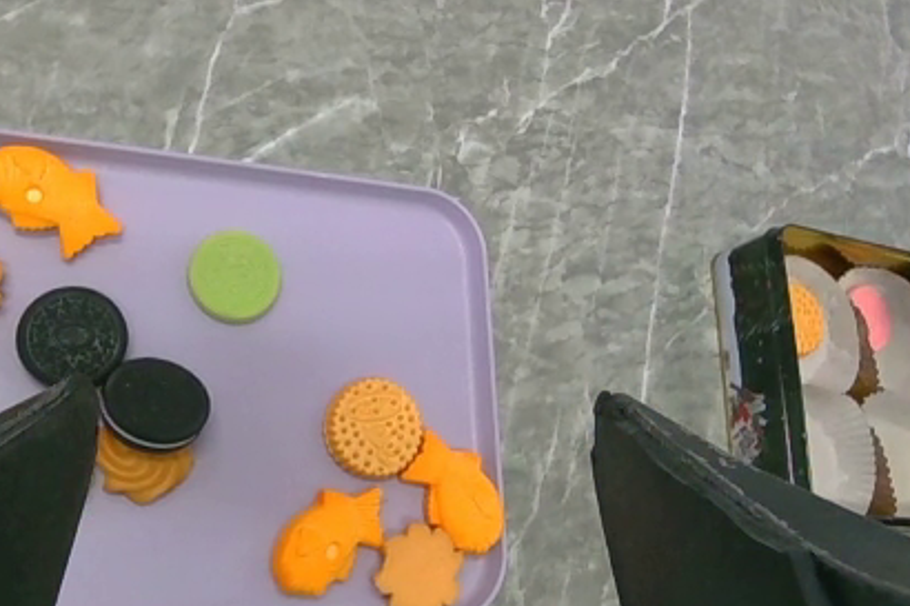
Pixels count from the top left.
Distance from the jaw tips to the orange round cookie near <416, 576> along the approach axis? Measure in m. 0.076 m
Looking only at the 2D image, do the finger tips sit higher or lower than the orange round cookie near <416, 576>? higher
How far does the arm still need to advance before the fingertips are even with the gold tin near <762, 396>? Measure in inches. 7.7 in
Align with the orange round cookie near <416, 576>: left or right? right
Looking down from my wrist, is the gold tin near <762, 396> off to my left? no
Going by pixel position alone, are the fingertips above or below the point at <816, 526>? above
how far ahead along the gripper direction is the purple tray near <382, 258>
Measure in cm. 22.5 cm
